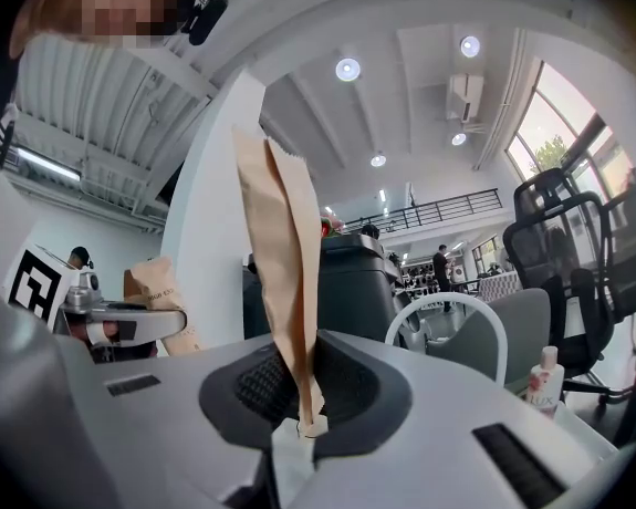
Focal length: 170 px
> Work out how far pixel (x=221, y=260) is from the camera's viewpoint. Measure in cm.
51.0 centimeters
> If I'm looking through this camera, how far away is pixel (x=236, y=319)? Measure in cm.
51.9 centimeters
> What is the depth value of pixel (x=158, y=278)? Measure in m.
0.141 meters
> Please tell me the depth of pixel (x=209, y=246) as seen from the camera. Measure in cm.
47.3 centimeters
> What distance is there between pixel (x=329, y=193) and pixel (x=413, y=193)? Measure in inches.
128.0 inches
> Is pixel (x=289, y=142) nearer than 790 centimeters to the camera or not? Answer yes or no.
yes
